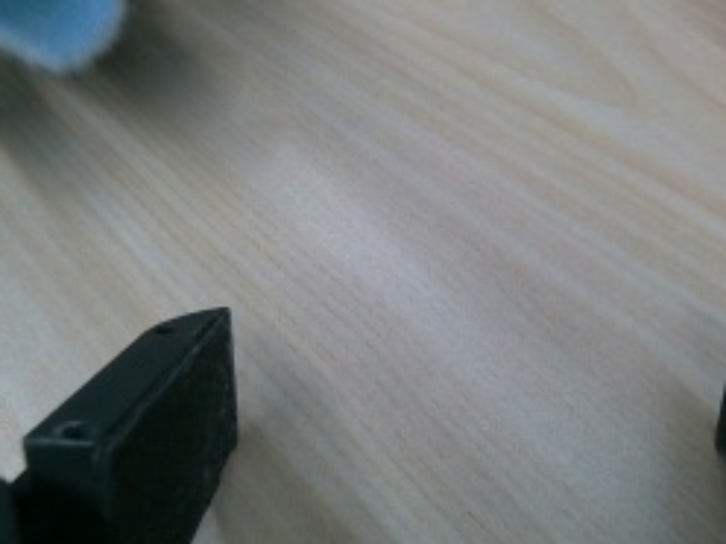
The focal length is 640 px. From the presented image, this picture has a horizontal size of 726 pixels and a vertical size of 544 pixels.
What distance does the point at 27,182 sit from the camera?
0.136 meters

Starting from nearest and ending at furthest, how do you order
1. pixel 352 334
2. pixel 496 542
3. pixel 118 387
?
pixel 118 387 → pixel 496 542 → pixel 352 334

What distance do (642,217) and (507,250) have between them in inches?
1.10

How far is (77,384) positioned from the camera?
0.364 feet

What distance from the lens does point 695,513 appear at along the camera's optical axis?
3.59 inches

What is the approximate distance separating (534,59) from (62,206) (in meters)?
0.106

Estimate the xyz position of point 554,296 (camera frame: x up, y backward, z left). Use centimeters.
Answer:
(-0.5, -11.3, -3.5)

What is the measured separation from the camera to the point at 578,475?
96 mm

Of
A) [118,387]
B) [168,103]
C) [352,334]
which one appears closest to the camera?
[118,387]

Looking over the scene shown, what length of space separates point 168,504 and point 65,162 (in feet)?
0.300

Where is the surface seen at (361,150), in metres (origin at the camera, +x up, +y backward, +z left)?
(0.025, -0.135, 0.000)

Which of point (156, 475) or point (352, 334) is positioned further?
point (352, 334)

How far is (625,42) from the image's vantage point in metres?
0.148

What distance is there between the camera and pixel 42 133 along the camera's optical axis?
0.143m

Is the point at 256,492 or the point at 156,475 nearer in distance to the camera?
the point at 156,475

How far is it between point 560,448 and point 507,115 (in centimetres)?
7.3

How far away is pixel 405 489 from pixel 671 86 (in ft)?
0.351

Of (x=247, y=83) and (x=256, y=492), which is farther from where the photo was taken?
(x=247, y=83)

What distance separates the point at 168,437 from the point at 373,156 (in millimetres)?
79

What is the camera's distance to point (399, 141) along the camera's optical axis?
0.135 metres

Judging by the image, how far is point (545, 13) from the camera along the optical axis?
155 mm

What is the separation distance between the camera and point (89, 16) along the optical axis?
11.2 cm

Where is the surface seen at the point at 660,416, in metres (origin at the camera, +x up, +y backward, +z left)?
(-0.024, -0.100, -0.049)
